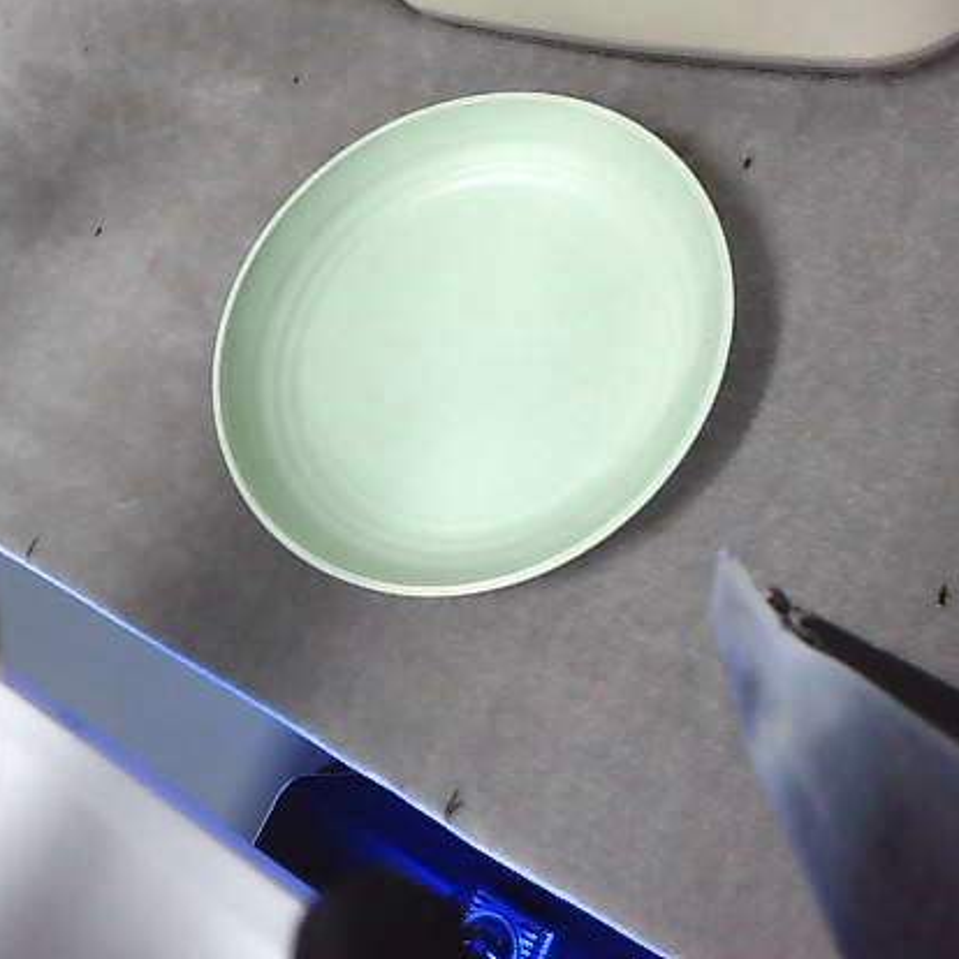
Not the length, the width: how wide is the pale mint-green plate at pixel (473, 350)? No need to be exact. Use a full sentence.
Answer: From the image, the width of the pale mint-green plate at pixel (473, 350) is estimated at 0.20 meters.
